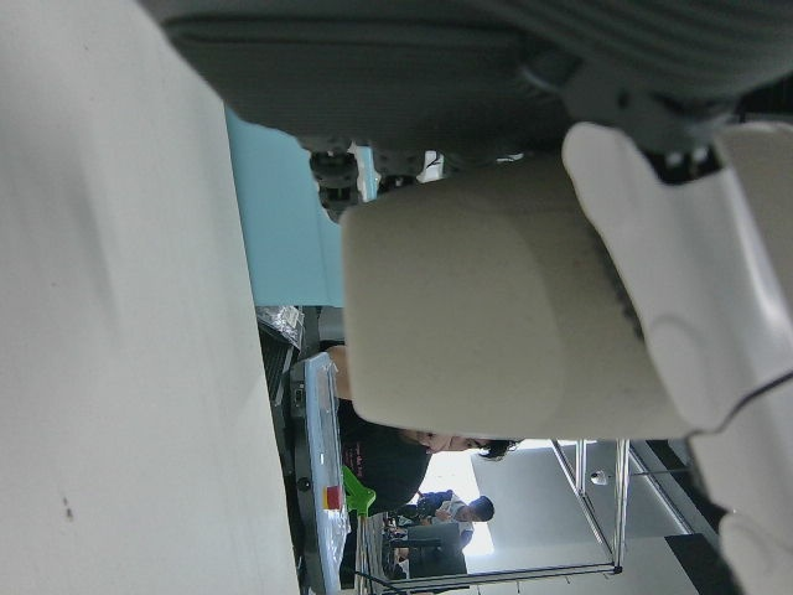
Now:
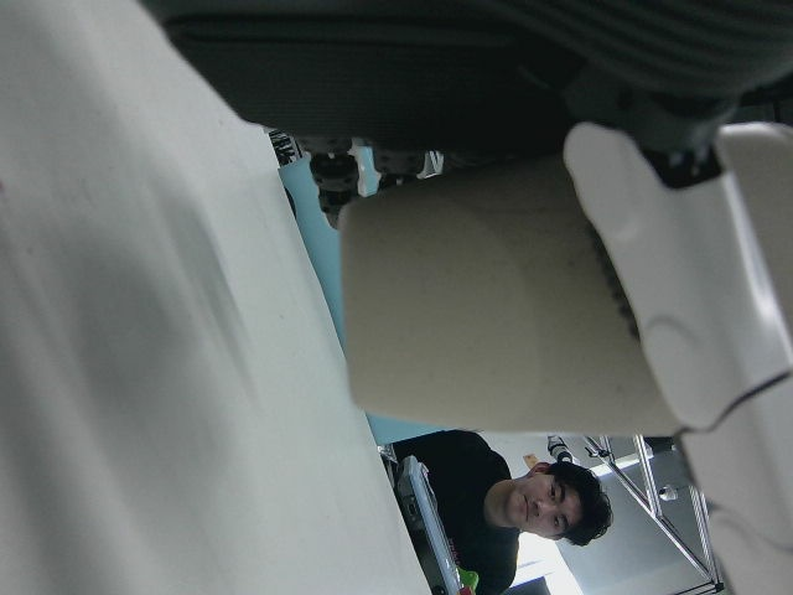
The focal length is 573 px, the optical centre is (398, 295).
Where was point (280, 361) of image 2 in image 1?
[38, 75]
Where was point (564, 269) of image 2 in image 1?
moved
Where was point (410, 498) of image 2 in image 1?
[299, 385]
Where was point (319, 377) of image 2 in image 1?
[146, 162]
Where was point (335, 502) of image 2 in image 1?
[85, 281]
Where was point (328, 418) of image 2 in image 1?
[141, 208]
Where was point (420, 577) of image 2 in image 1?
[263, 450]
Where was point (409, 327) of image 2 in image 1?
moved
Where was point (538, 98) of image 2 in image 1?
on the gripper
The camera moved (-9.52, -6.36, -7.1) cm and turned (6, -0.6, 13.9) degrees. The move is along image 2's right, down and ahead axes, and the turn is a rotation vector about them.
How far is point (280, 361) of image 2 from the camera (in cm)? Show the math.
Match in image 1: (38, 75)
Lens distortion: small
Without the rotation = (38, 75) rotated by (-6, 0.6, -13.9) degrees = (22, 230)
Parallax in x = 22 - 280 = -258 px
Pixels from centre = 22 - 398 = -376 px
Depth = (focal length × move right - pixels from centre × move ahead) / parallax = (573 × (-9.52) - (-376) × (-7.1)) / (-258) = (-5454.96 - 2669.6) / (-258) = -8124.56 / (-258) = 31.5 cm
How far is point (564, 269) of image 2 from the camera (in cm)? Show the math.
Match in image 1: it moved, so can't triangulate
Depth ≈ 10.3 cm
